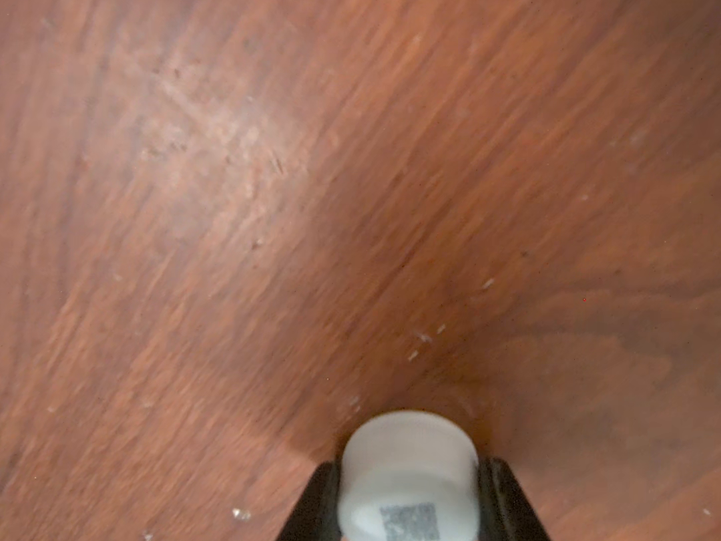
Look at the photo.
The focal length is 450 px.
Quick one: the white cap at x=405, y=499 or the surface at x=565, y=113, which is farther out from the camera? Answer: The white cap at x=405, y=499.
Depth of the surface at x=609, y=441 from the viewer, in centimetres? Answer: Maybe 9.2 cm.
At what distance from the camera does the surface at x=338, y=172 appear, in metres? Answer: Estimated at 0.072 m.
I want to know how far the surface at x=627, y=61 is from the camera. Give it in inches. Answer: Around 2.3 in.
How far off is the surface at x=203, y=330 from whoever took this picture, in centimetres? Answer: The depth is 8.9 cm.
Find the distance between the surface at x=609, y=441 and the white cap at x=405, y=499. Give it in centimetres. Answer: 4.4 cm
